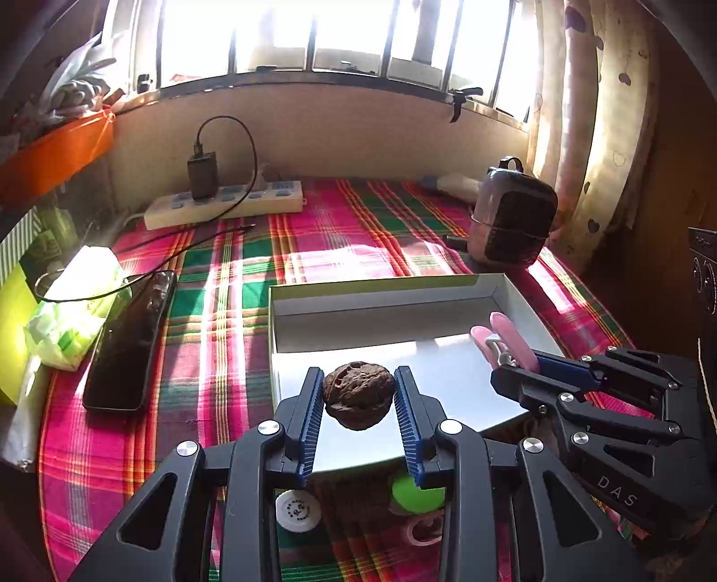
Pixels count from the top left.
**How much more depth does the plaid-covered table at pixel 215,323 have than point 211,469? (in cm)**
16 cm

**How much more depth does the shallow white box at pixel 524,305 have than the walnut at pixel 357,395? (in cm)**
14 cm

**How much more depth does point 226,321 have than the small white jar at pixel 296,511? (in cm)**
11 cm

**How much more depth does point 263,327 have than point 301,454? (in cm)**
16 cm

